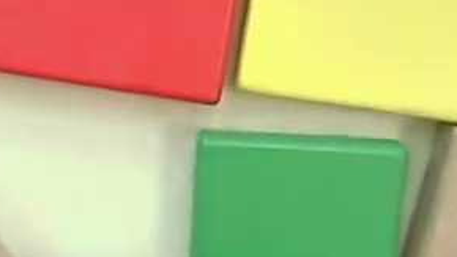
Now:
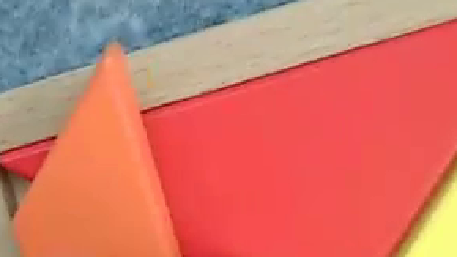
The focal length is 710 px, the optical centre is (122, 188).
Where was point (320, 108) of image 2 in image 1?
out of view
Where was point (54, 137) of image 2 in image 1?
out of view
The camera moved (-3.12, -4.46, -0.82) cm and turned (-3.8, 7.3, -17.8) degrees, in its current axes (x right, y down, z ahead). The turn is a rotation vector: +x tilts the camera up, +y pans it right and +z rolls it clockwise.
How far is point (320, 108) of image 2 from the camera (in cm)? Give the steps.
Match in image 1: out of view, so can't triangulate
Depth by eye ≈ 11.6 cm
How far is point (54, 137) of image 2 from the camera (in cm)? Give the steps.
Match in image 1: out of view, so can't triangulate
Depth by eye ≈ 12.0 cm
